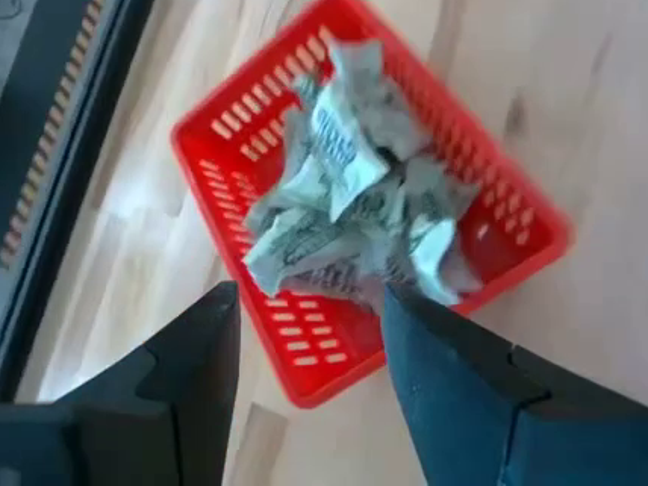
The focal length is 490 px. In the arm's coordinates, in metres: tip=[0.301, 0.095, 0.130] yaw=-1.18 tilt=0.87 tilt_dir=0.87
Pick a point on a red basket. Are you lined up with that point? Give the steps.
Red basket: pixel (318, 333)
Spot straight below the gripper: (432, 362)
Gap right in the picture ≈ -0.044 m
Gap up in the picture ≈ 0.014 m
Picture right, in the arm's axes = (cos(yaw), sin(yaw)) = (cos(-1.18), sin(-1.18)) = (0.381, -0.925)
Picture up, in the arm's axes = (-sin(yaw), cos(yaw)) = (0.925, 0.381)
Move = gap right · picture right + gap up · picture up = -0.044 · (0.381, -0.925) + 0.014 · (0.925, 0.381) = (-0.004, 0.046) m
Target = tip + move = (0.301, 0.095) + (-0.004, 0.046) = (0.297, 0.141) m
Length of the move = √((-0.004)² + 0.046²) = 0.046 m
Lined up (within 0.02 m)? 0.046 ≥ 0.02, so no
